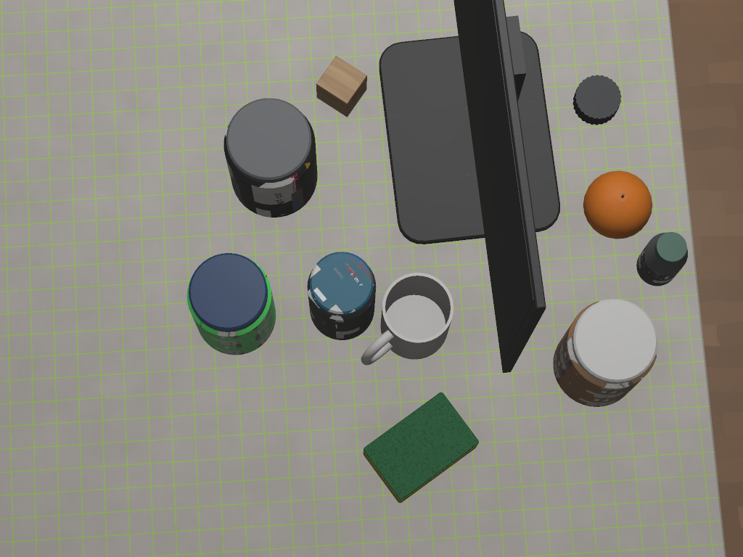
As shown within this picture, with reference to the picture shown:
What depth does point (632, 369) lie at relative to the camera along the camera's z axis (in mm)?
1681

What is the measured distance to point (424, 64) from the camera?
6.196ft

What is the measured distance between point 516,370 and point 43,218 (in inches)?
20.21

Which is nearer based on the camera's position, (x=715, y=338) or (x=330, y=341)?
(x=330, y=341)

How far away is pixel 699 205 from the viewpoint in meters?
2.669

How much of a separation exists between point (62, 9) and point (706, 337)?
1.153 meters

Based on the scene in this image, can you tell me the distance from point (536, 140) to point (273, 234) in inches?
11.48

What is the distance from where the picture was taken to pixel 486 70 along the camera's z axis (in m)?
1.606

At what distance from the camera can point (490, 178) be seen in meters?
1.674

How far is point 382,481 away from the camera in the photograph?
1.802 m

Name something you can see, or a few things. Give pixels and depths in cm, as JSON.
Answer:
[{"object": "monitor", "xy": [476, 154], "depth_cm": 177.6}, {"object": "jar", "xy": [342, 295], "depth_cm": 170.9}]

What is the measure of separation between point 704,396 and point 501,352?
232 mm

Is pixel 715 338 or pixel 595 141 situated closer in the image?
pixel 595 141

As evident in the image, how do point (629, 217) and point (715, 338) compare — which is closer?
point (629, 217)

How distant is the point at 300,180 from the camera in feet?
5.768

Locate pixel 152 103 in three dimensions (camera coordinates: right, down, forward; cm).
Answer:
(-23.0, -18.5, 188.6)

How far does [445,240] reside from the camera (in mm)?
1850

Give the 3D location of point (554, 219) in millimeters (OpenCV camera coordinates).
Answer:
(190, -61, 1855)
